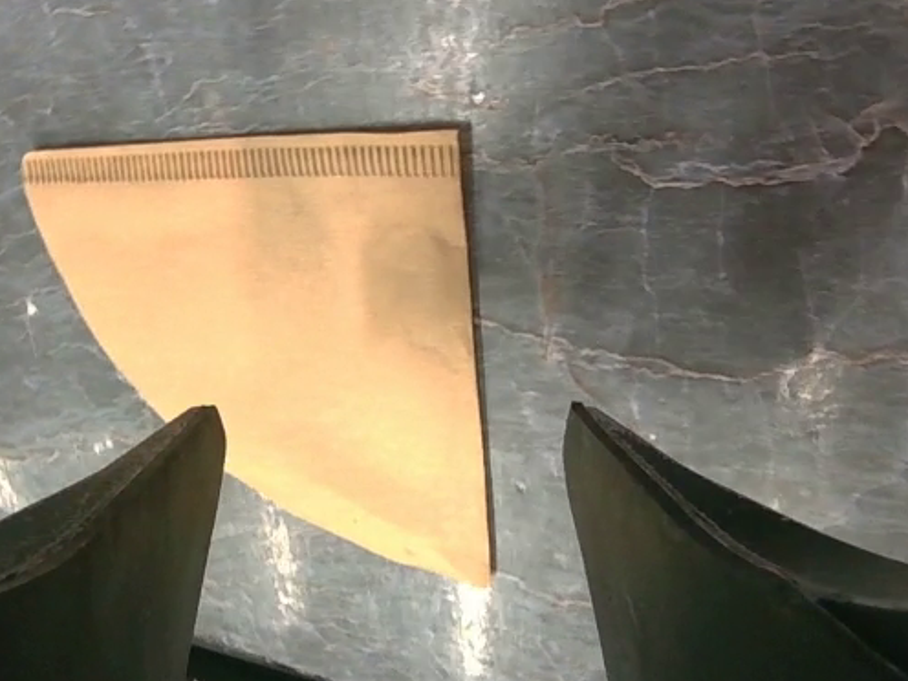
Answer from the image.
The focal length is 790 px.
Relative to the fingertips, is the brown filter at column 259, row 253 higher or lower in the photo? higher
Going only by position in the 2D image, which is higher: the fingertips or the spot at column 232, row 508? the fingertips
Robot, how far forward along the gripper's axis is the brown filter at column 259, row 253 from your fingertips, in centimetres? 4.9 cm
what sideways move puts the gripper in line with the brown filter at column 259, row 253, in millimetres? left 31 mm
